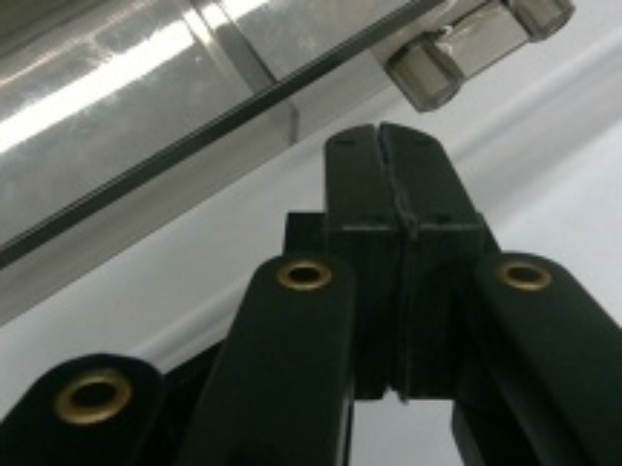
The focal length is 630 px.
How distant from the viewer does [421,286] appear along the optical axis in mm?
83

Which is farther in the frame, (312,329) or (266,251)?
(266,251)

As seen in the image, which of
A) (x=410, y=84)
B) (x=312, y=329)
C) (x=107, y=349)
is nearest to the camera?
(x=312, y=329)

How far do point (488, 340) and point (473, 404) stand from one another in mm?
12

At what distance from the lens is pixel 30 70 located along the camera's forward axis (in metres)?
0.157

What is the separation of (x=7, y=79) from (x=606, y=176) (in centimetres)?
15.1

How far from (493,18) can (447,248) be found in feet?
0.162

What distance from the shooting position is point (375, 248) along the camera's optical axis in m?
0.084

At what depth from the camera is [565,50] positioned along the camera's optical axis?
0.159 m

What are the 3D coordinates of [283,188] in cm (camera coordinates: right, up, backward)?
(-0.6, 1.1, -15.1)

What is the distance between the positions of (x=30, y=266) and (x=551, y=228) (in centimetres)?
11.3

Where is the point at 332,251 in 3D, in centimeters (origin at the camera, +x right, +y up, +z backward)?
(0.3, -0.2, -8.4)

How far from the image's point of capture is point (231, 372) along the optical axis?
62 mm

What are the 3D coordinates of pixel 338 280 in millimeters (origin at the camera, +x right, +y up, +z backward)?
(3, -6, -77)

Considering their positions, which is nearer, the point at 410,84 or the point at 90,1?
the point at 410,84

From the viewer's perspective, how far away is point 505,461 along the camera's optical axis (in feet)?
0.234

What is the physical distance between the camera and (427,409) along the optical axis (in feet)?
0.455

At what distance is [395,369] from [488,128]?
86 millimetres

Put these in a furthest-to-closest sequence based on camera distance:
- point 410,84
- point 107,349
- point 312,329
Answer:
point 107,349 → point 410,84 → point 312,329

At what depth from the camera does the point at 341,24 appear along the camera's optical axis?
0.161m

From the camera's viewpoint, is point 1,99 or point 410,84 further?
point 1,99

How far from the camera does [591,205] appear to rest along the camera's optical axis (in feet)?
0.490
